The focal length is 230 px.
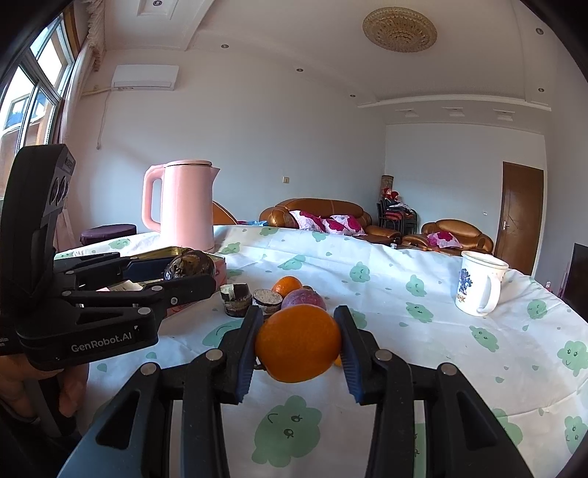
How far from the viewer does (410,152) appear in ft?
12.732

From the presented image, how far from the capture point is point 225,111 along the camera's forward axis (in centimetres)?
230.5

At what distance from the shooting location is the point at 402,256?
45.3cm

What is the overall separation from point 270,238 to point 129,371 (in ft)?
1.473

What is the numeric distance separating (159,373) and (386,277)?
44.2 cm

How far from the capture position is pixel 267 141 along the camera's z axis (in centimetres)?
276.4

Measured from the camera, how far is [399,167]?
4134 millimetres

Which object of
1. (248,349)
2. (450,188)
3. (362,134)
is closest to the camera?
(248,349)

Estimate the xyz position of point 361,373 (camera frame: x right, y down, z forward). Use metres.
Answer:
(0.022, 0.041, 0.067)

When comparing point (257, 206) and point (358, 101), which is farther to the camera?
point (358, 101)

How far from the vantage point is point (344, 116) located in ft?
11.309

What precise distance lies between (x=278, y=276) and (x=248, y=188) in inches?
101.77

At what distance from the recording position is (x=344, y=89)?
9.970 ft

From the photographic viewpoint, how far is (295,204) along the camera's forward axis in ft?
9.781

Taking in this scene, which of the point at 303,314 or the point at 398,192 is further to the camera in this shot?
the point at 398,192

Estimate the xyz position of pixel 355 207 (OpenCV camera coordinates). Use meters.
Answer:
(1.002, -0.775, 3.689)

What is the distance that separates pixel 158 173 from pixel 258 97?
9.158ft
